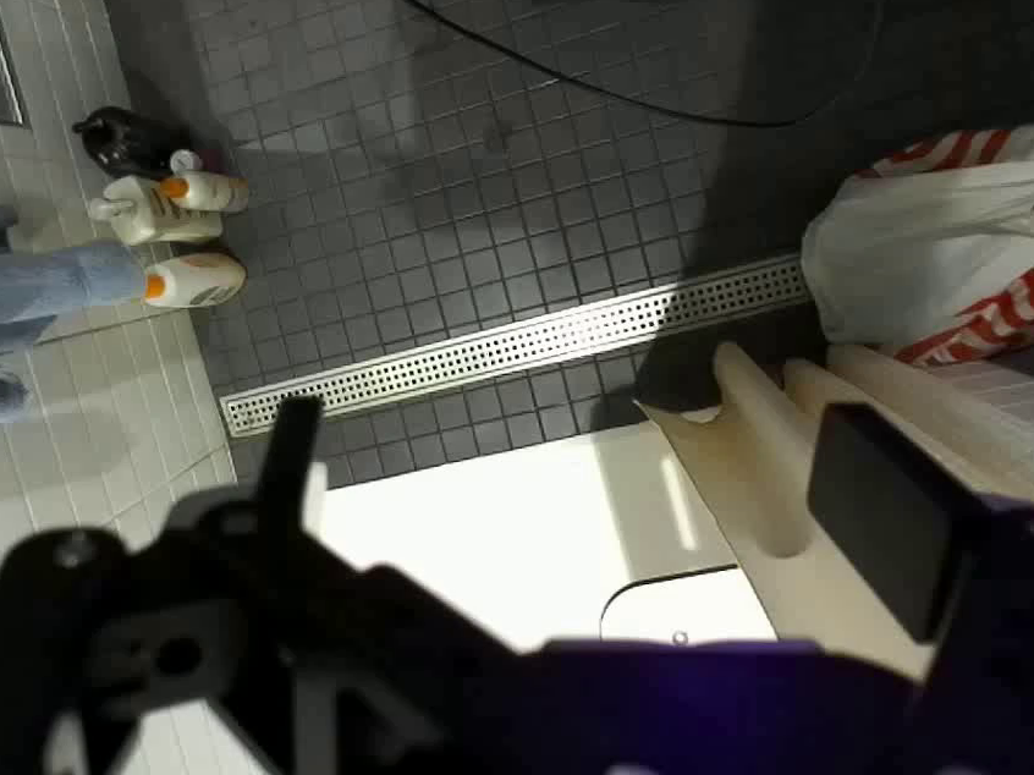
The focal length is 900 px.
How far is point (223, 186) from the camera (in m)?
1.39
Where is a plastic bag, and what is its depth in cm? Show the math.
Pixel: (988, 235)
Edges: (973, 131), (1032, 343)
Span in the image = sqrt((1032 - 973)^2 + (343 - 131)^2) = 220 px
Actual span: about 26.3 cm
Depth = focal length * actual span / span in the image = 900 * 26.3 / 220 = 107.6 cm
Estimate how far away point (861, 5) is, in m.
1.22
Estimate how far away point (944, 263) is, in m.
1.10
